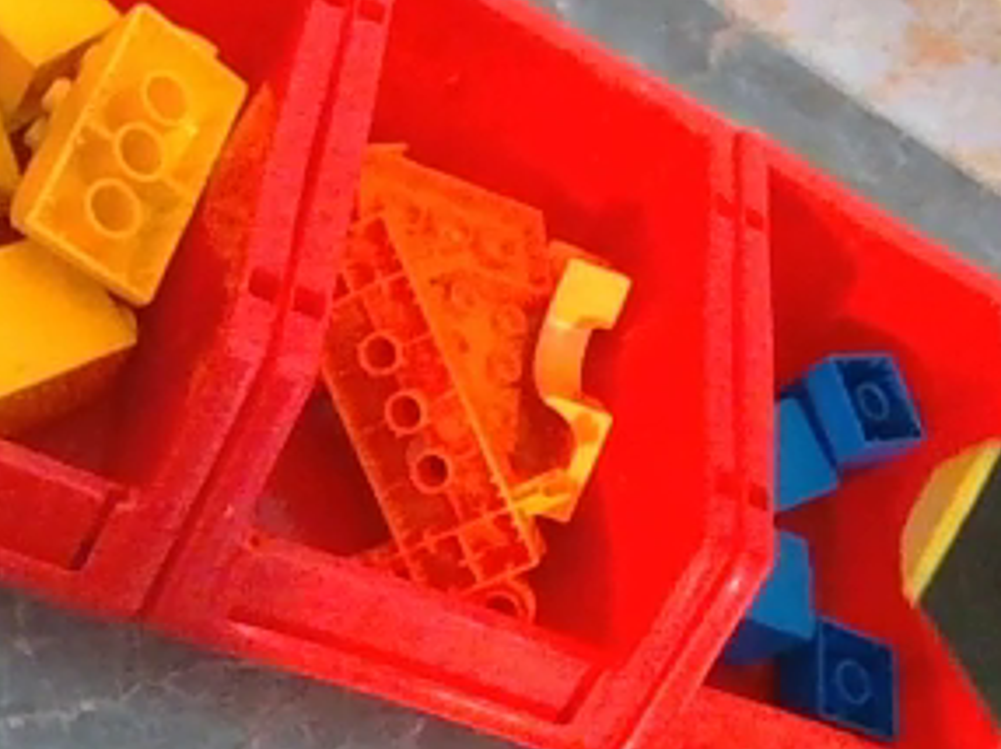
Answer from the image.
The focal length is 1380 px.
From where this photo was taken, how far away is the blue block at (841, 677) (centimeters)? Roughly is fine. 41 cm or so.
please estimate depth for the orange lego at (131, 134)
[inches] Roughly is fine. Around 12 in.
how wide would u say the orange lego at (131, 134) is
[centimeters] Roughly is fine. roughly 4 cm
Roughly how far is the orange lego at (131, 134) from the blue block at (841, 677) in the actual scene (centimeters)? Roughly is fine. 25 cm
